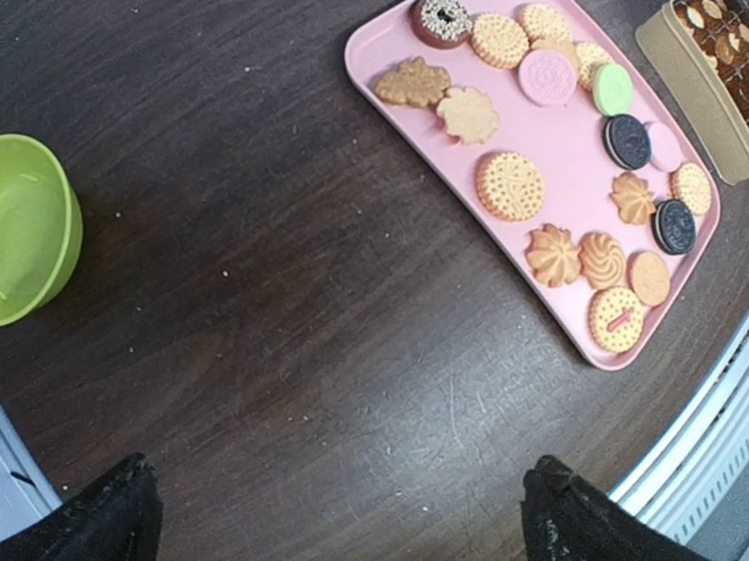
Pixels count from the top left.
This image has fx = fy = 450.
1. Were the green bowl located at (5, 216) exchanged with an item placed at the very middle of the picture, in which direction, left or right, would the green bowl located at (5, 216) be carried?
Right.
2. If I flick the pink tray located at (559, 136) sideways toward whichever left-or-right border of the image is farthest, does it go right or left?
Left.
